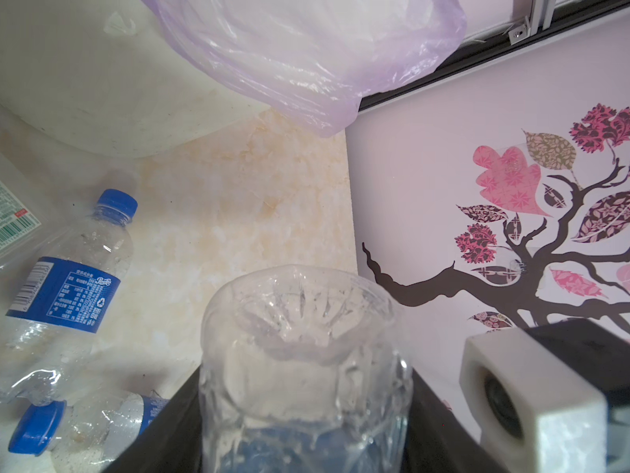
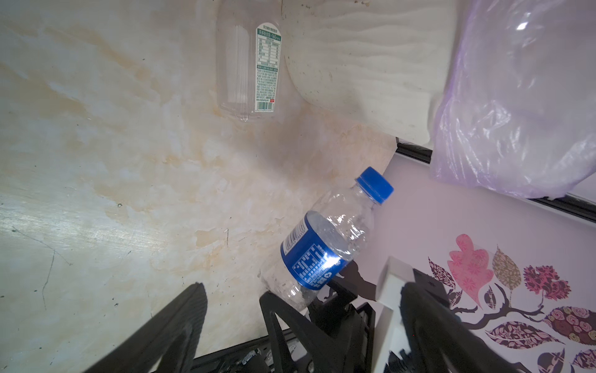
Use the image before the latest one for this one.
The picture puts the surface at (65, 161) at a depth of 22.6 cm.
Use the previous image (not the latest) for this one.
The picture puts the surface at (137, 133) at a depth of 20.0 cm.
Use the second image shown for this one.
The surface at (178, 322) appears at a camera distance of 7.6 cm.
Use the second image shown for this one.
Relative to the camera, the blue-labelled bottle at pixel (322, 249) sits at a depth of 16.8 cm.
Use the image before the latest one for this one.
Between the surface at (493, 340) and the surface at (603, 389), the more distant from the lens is the surface at (493, 340).
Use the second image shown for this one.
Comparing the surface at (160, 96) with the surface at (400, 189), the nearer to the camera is the surface at (160, 96).
